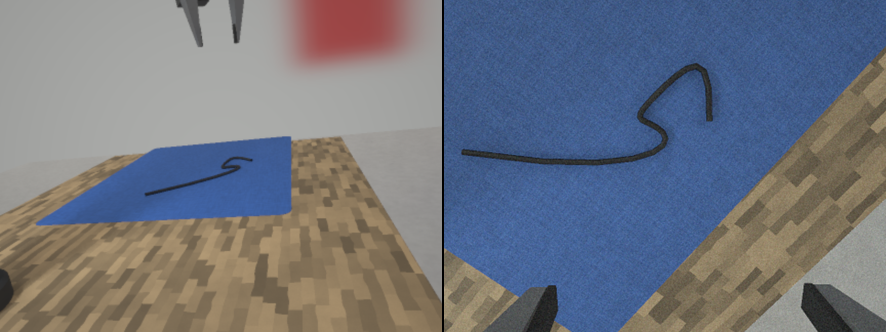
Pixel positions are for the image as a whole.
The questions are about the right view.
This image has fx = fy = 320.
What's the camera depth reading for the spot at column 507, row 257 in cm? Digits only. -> 31.9
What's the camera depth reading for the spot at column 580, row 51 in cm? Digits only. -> 27.6
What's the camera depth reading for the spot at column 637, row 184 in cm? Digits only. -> 30.9
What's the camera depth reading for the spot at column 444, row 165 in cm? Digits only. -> 29.1
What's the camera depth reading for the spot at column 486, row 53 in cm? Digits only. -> 27.0
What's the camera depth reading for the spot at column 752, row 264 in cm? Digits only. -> 34.0
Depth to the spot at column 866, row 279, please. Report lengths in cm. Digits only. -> 141.6
